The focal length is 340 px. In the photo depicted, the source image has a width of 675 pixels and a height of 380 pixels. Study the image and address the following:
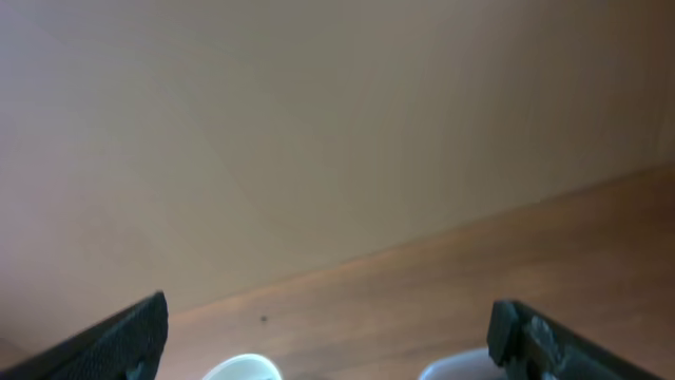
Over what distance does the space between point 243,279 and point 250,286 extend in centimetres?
2.8

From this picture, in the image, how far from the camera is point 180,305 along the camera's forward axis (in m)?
0.818

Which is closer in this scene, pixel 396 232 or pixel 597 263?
pixel 597 263

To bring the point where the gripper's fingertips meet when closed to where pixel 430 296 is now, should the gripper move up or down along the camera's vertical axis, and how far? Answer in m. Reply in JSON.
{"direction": "down", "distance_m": 0.150}

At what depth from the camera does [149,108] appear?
543 millimetres

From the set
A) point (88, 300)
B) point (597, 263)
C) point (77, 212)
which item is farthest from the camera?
point (88, 300)

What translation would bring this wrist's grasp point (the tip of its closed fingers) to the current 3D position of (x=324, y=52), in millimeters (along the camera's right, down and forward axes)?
(-14, -235, 404)

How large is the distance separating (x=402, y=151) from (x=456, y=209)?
17.6 centimetres

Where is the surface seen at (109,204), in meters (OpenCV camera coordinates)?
(-0.429, 0.028, 0.648)

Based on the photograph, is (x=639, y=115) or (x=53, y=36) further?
(x=639, y=115)

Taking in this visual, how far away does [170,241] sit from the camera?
27.66 inches

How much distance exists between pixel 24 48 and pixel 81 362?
0.628 m

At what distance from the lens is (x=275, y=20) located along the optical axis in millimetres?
473

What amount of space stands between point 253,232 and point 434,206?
362mm

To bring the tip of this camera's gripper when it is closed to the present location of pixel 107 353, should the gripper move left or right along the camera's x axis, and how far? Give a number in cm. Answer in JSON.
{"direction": "left", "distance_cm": 4.7}

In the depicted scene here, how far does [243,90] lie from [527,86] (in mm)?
446

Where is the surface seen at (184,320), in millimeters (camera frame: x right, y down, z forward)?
(-350, 305, 793)

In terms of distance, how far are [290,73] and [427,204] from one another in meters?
0.352

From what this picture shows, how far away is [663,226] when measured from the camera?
52.9 cm

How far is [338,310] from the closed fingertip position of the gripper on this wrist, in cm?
58.4

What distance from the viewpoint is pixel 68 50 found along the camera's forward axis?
490 mm

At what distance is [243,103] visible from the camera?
54.2cm

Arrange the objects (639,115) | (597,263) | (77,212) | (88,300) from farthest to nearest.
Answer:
(88,300) > (77,212) > (639,115) > (597,263)

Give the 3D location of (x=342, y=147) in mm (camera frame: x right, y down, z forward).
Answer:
(14, -72, 589)

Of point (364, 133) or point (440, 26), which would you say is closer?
point (440, 26)

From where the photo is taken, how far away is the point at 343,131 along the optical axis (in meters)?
0.572

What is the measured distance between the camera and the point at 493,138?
586 mm
